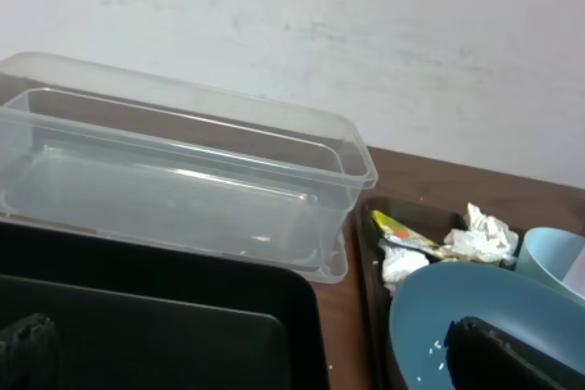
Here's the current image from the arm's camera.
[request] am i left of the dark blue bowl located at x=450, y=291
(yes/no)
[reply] Yes
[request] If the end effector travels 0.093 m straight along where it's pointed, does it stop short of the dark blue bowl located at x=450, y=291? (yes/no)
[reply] Yes
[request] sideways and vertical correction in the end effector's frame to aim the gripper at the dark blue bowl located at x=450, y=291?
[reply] 0.161 m to the right; 0.149 m down
